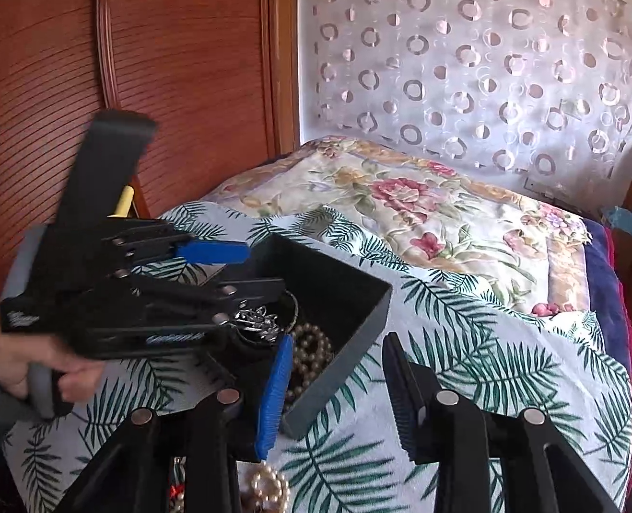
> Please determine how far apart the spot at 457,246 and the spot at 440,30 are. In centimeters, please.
around 149 centimeters
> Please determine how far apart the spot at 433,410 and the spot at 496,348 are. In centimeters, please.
around 20 centimeters
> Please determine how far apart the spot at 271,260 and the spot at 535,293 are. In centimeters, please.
around 71 centimeters
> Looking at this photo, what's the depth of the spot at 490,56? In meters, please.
around 1.21 meters
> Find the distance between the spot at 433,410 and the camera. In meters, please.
around 0.07 meters
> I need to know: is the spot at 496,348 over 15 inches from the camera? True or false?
false
